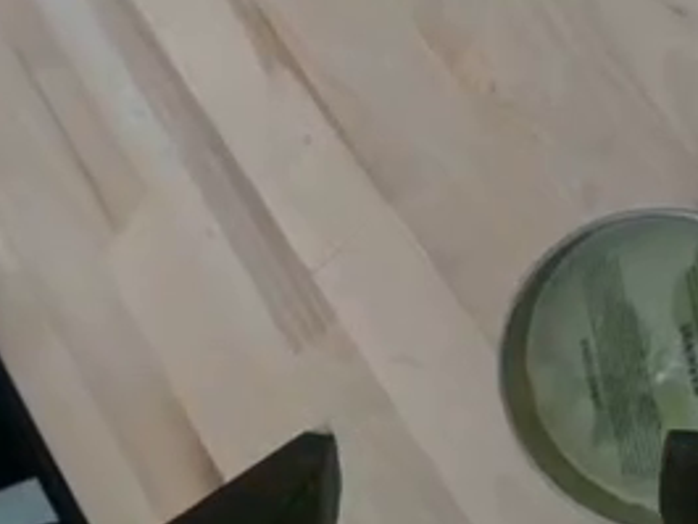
<question>Work out how far the spot at pixel x=269, y=219 is from the camera's viewpoint. Give it in mm.</question>
<answer>It's roughly 354 millimetres from the lens.</answer>
<question>Estimate depth: the jar at x=672, y=369. Give it in mm.</question>
<answer>Estimated at 202 millimetres.</answer>
<question>Compared with the spot at pixel x=580, y=127, is the spot at pixel x=17, y=75 closer to the camera? Write 1 for yes and 0 for no.</question>
<answer>0</answer>
